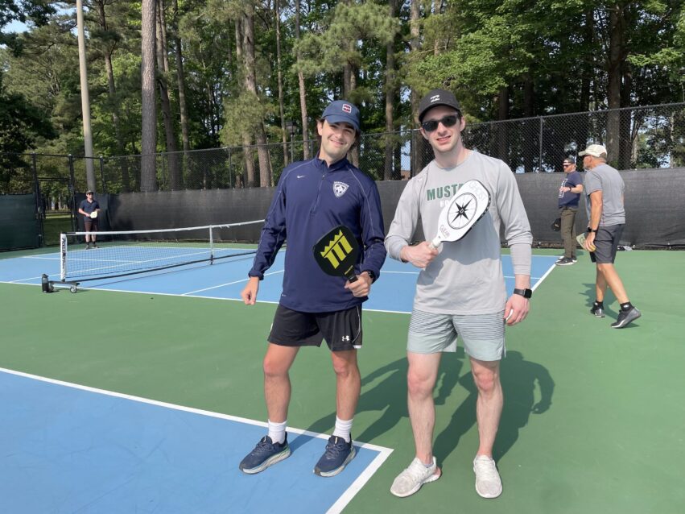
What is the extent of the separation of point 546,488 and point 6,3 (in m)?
27.6

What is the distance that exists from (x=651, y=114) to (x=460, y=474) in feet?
50.0

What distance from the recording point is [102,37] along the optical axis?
2630cm

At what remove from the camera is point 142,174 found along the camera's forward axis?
20125 millimetres

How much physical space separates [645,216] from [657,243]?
2.35 ft

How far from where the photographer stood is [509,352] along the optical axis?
15.4 ft

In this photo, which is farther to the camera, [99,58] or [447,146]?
[99,58]

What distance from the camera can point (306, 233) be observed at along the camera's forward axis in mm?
2701

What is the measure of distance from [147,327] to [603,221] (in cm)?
526

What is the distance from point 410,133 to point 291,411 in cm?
1279

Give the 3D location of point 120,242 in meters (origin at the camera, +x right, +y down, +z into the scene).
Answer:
(-8.33, -0.56, 19.08)

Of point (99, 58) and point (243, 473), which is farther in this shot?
point (99, 58)

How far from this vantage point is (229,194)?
56.5ft

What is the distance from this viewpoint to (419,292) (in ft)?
8.35

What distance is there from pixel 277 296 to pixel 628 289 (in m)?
5.22

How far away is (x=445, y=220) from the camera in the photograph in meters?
2.33

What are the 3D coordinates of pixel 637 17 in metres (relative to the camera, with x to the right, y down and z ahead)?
(10.76, -8.75, 18.59)

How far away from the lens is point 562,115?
13.0m

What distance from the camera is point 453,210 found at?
2.30 metres

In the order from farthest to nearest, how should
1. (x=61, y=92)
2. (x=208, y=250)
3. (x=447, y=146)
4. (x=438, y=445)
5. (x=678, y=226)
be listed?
(x=61, y=92), (x=208, y=250), (x=678, y=226), (x=438, y=445), (x=447, y=146)

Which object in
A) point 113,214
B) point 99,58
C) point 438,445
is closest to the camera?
point 438,445

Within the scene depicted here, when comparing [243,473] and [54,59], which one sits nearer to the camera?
[243,473]

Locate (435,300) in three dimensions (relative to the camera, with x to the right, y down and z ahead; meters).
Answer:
(0.45, 0.21, 2.46)
